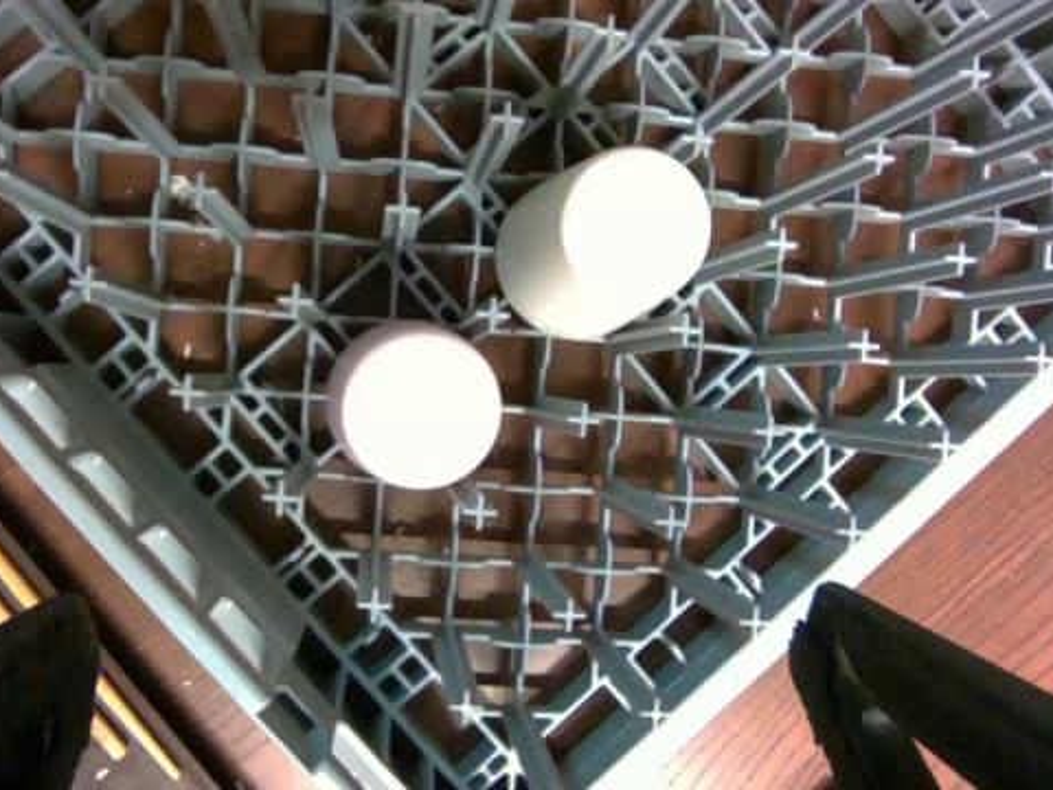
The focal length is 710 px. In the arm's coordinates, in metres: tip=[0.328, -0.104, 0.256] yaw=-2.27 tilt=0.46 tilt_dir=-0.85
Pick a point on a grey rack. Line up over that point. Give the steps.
Grey rack: pixel (907, 139)
Going straight down, the gripper lands at: (399, 477)
Gap right in the picture ≈ 0.257 m
Gap up in the picture ≈ 0.172 m
Picture right, in the arm's axes = (cos(yaw), sin(yaw)) = (cos(-2.27), sin(-2.27)) = (-0.644, -0.765)
Picture up, in the arm's axes = (-sin(yaw), cos(yaw)) = (0.765, -0.644)
Move = gap right · picture right + gap up · picture up = 0.257 · (-0.644, -0.765) + 0.172 · (0.765, -0.644) = (-0.034, -0.307) m
New position = tip + move = (0.328, -0.104) + (-0.034, -0.307) = (0.294, -0.411) m
Distance to move = √((-0.034)² + (-0.307)²) = 0.309 m
Lined up before the move (within 0.02 m)? 0.309 ≥ 0.02, so no
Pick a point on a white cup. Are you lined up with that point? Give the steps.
White cup: pixel (604, 233)
Going straight down, the gripper lands at: (399, 477)
Gap right in the picture ≈ 0.072 m
Gap up in the picture ≈ 0.097 m
Picture right, in the arm's axes = (cos(yaw), sin(yaw)) = (cos(-2.27), sin(-2.27)) = (-0.644, -0.765)
Picture up, in the arm's axes = (-sin(yaw), cos(yaw)) = (0.765, -0.644)
Move = gap right · picture right + gap up · picture up = 0.072 · (-0.644, -0.765) + 0.097 · (0.765, -0.644) = (0.028, -0.118) m
New position = tip + move = (0.328, -0.104) + (0.028, -0.118) = (0.356, -0.222) m
Distance to move = √(0.028² + (-0.118)²) = 0.121 m
Lined up (within 0.02 m)? 0.121 ≥ 0.02, so no
